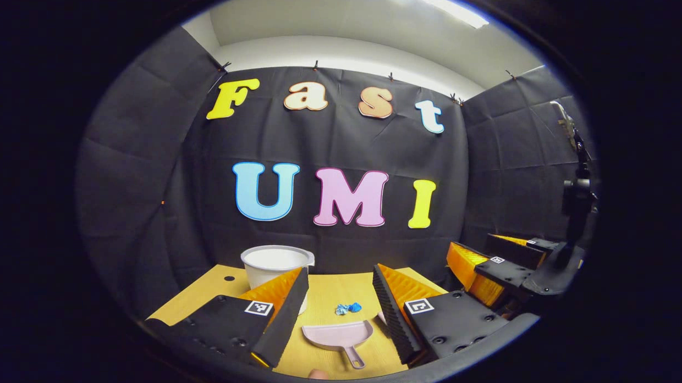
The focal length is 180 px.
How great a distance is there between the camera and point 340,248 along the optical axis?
78.8cm

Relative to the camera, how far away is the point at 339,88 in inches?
33.41

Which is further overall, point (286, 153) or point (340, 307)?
point (286, 153)

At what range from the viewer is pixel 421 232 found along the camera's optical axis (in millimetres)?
832

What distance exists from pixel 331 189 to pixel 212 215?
2.074ft

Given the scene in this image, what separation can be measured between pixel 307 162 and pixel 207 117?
2.437ft

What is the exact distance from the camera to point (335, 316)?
0.45m

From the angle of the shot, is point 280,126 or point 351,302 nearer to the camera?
point 351,302

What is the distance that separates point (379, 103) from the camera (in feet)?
2.79

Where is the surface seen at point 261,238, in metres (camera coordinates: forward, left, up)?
(0.747, 0.376, -0.251)

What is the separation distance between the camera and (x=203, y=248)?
0.70 meters

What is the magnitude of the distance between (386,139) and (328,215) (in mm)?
519

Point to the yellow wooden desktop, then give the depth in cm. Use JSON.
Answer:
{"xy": [331, 301], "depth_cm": 55.2}

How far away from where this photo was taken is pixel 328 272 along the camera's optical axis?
2.578 feet

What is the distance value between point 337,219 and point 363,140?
0.44m

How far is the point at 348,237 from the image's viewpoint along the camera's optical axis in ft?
2.60

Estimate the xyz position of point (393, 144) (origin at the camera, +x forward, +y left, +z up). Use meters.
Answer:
(0.843, -0.269, 0.275)
